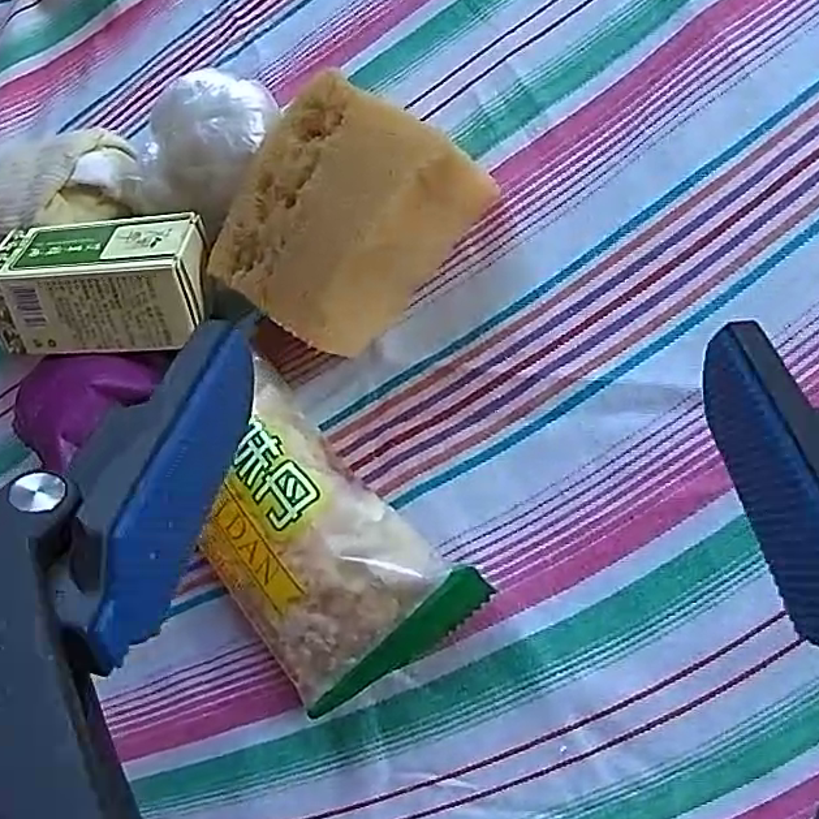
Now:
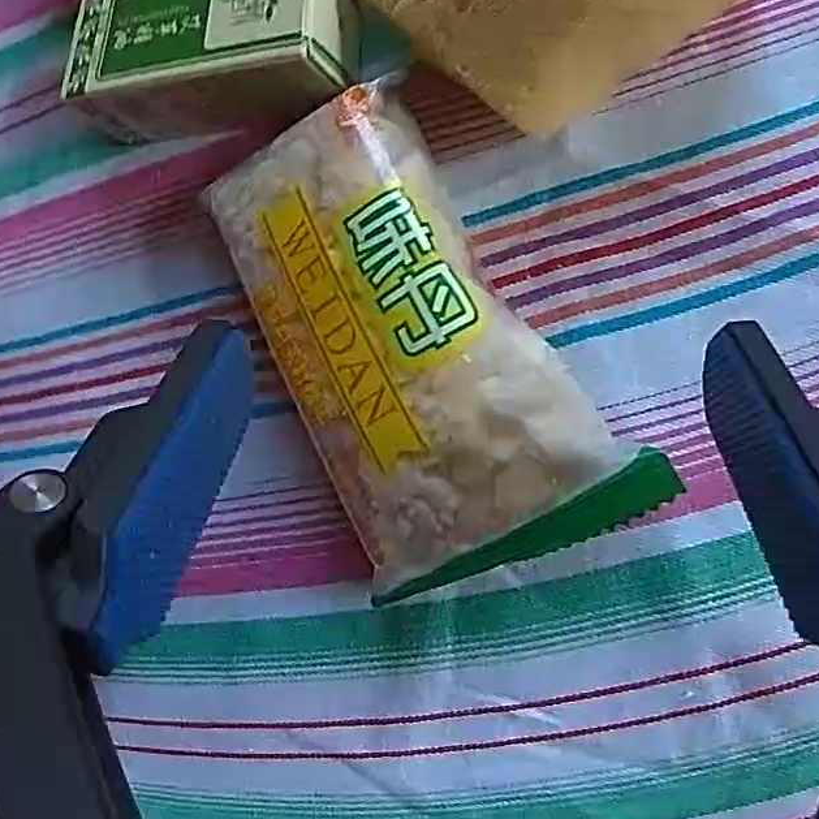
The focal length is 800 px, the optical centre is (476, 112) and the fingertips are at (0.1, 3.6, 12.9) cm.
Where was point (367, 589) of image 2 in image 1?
[303, 707]
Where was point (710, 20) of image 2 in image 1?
[470, 226]
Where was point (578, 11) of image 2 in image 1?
[337, 260]
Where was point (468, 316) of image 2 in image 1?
[312, 495]
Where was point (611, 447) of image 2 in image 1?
[438, 570]
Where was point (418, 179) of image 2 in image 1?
[271, 404]
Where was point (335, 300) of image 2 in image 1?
[227, 502]
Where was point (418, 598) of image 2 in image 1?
[346, 707]
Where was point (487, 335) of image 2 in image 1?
[332, 506]
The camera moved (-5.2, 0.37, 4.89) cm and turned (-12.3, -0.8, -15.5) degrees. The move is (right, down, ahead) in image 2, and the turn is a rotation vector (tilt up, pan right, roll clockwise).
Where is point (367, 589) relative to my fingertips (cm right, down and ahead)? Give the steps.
In image 1: (303, 707)
Lens distortion: too large to triangulate
Estimated depth ≈ 14.0 cm
Right of the camera ≈ -2.2 cm
Down from the camera ≈ 9.6 cm
Offset = (right, down, depth) − fingertips = (-2.2, 9.6, 14.0) − (0.1, 3.6, 12.9) = (-2.3, 6.0, 1.1) cm
Would the fingertips close on that exact spot? no
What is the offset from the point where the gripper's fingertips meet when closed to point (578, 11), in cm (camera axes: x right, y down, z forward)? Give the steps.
In image 1: (337, 260)
Lens distortion: small
Without the rotation = (337, 260) rotated by (12.3, 0.8, 15.5) degrees = (339, 48)
Shift in x = 339 − 578 = -239 px
Pixels from centre = 339 − 476 = -137 px
Depth = (focal length × move right − pixels from centre × move ahead) ÷ shift = (800 × (-5.2) − (-137) × 4.89) ÷ (-239) = (-4160 − (-669.93)) ÷ (-239) = -3490.07 ÷ (-239) = 14.6 cm
Right of the camera = (x − centre x) × depth ÷ focal length = (578 − 476) × 14.6 ÷ 800 = 1.9 cm
Down from the camera = (y − centre y) × depth ÷ focal length = (11 − 112) × 14.6 ÷ 800 = -1.8 cm
Offset = (right, down, depth) − fingertips = (1.9, -1.8, 14.6) − (0.1, 3.6, 12.9) = (1.8, -5.4, 1.7) cm
Would the fingertips close on that exact spot? no
